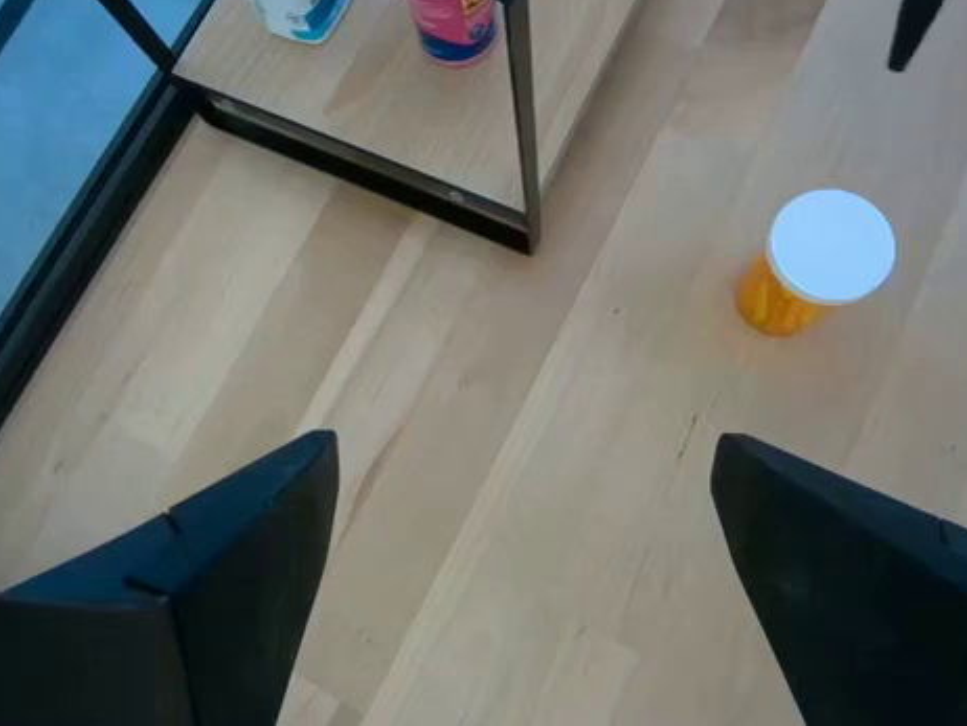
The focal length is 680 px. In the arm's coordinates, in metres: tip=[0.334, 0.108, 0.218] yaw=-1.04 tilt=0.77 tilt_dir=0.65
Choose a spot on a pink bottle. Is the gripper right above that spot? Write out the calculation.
Pink bottle: pixel (448, 11)
Where the gripper would land: (541, 589)
Offset right in the image ≈ -0.026 m
Offset up in the image ≈ 0.213 m
Image right, in the arm's axes = (cos(yaw), sin(yaw)) = (cos(-1.04), sin(-1.04)) = (0.506, -0.862)
Image up, in the arm's axes = (-sin(yaw), cos(yaw)) = (0.862, 0.506)
Move = offset right × image right + offset up × image up = -0.026 × (0.506, -0.862) + 0.213 × (0.862, 0.506) = (0.170, 0.130) m
Target = tip + move = (0.334, 0.108) + (0.170, 0.130) = (0.504, 0.238) m
Length of the move = √(0.170² + 0.130²) = 0.214 m
Lined up (within 0.02 m)? 0.214 ≥ 0.02, so no
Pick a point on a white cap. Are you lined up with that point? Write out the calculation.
White cap: pixel (829, 241)
Where the gripper would land: (541, 589)
Offset right in the image ≈ 0.118 m
Offset up in the image ≈ 0.118 m
Image right, in the arm's axes = (cos(yaw), sin(yaw)) = (cos(-1.04), sin(-1.04)) = (0.506, -0.862)
Image up, in the arm's axes = (-sin(yaw), cos(yaw)) = (0.862, 0.506)
Move = offset right × image right + offset up × image up = 0.118 × (0.506, -0.862) + 0.118 × (0.862, 0.506) = (0.161, -0.042) m
Target = tip + move = (0.334, 0.108) + (0.161, -0.042) = (0.495, 0.066) m
Length of the move = √(0.161² + (-0.042)²) = 0.166 m
Lined up (within 0.02 m)? 0.166 ≥ 0.02, so no
